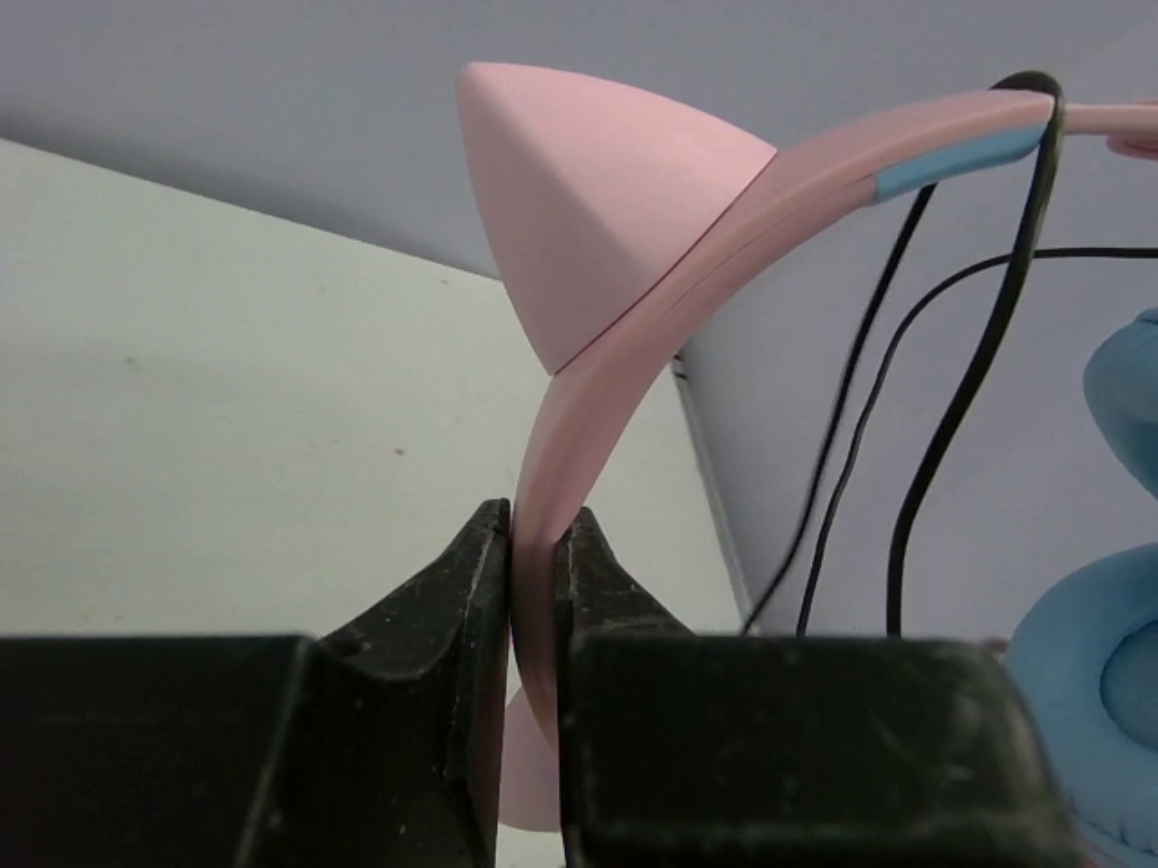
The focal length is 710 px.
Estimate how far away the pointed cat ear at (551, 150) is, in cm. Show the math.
Physical span ≈ 4.3 cm
Edge pixels: (469, 68), (670, 268)
Span in pixels = √((670 − 469)² + (268 − 68)²) = 284 px
Distance = focal length × physical span / span in pixels = 710 × 4.3 / 284 = 10.8 cm
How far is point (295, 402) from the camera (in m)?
0.570
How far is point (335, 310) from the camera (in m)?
0.632
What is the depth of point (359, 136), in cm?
57.4
